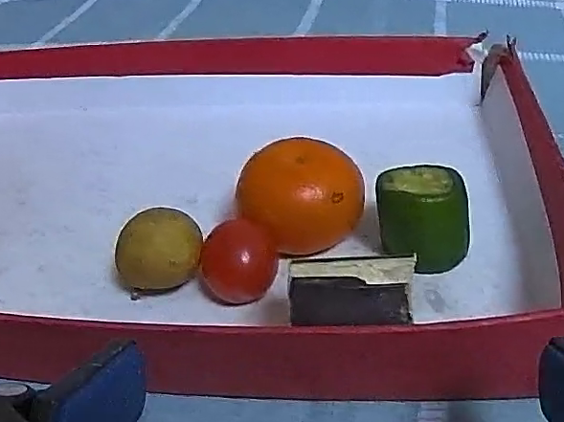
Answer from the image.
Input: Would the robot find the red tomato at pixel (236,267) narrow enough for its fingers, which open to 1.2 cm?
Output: No
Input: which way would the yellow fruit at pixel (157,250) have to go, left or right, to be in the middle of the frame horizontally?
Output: right
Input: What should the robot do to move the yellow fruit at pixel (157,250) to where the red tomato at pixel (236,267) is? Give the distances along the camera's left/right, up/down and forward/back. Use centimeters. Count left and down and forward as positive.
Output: (-2.6, 0.5, 0.0)
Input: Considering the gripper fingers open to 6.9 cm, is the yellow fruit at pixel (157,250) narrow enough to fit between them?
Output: Yes
